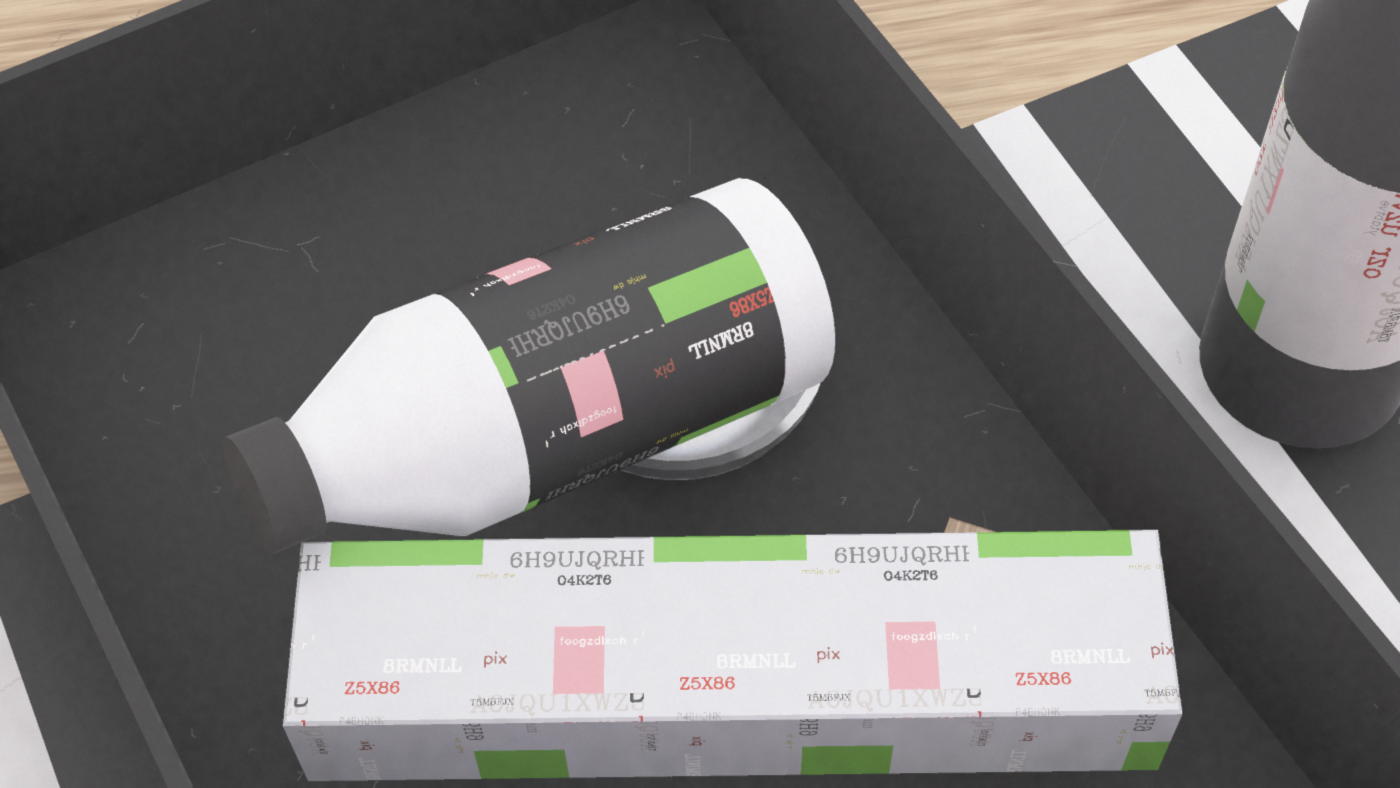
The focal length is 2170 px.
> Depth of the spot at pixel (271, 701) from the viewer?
22.7 inches
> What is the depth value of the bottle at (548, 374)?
20.3 inches
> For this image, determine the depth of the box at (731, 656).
19.7 inches
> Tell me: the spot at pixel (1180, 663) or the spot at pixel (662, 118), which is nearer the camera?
the spot at pixel (1180, 663)
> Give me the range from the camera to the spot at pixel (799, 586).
20.1 inches
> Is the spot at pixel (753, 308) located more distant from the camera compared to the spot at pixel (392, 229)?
no
